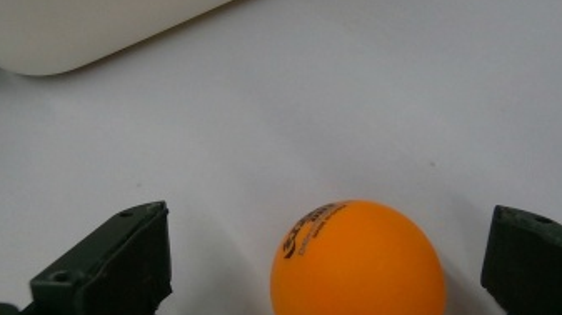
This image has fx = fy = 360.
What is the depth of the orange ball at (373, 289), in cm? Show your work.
Real size ~ 3.8 cm
Edge pixels: (270, 289), (446, 289)
Size in the image = 446 - 270 = 176 px
Distance = focal length * real size / size in the image = 360 * 3.8 / 176 = 7.8 cm
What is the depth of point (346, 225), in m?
0.08
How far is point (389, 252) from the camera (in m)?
0.07
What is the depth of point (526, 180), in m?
0.12
